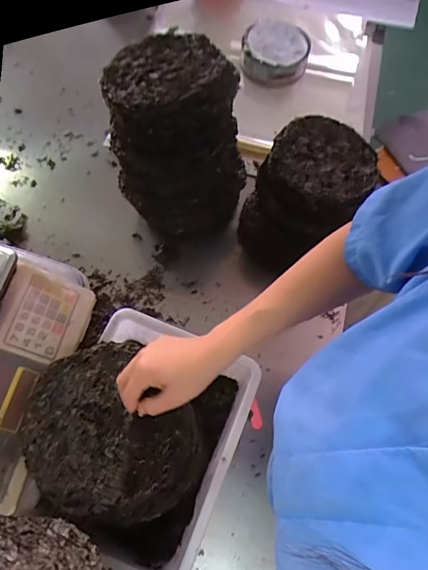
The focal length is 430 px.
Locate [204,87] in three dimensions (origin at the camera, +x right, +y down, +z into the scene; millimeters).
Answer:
(-15, -296, 641)

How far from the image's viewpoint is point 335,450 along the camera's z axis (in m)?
0.279

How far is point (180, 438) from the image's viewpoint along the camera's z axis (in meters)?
0.542

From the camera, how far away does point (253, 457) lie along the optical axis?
0.777 meters

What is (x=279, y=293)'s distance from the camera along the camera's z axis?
18.26 inches

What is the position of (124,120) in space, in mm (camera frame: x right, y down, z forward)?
(-141, -259, 673)

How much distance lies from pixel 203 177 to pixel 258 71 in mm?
481

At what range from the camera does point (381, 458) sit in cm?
25.1

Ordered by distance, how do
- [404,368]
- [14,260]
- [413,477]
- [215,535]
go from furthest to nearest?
[215,535] → [14,260] → [404,368] → [413,477]

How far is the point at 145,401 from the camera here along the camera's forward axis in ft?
1.634

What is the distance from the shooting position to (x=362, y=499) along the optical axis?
251 millimetres

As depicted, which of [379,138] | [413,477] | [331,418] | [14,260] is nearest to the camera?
[413,477]

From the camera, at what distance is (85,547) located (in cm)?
43.0

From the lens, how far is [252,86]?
3.684 feet

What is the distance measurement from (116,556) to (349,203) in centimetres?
67.3

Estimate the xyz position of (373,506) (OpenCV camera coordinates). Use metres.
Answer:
(0.091, 0.126, 0.244)

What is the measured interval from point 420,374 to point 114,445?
40.0cm

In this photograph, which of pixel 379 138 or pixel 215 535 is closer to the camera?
pixel 215 535

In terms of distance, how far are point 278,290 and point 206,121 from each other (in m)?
0.340

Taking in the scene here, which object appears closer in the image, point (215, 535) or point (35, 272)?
point (35, 272)

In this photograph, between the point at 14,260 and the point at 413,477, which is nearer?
the point at 413,477

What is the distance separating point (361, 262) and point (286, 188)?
36.1 centimetres

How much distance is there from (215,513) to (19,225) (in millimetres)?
700
